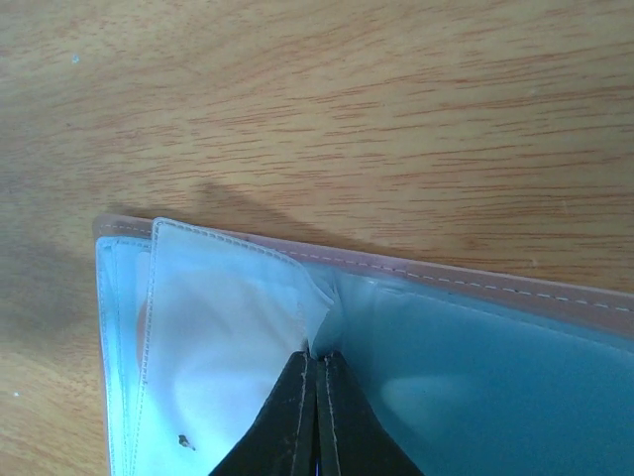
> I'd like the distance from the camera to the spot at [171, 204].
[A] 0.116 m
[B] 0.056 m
A
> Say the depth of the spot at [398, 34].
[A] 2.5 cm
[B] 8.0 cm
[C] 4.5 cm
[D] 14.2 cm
B
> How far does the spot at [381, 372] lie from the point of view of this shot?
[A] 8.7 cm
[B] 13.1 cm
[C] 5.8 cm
A
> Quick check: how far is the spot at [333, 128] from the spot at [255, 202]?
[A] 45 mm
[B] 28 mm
B
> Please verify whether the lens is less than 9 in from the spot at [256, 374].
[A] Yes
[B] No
A
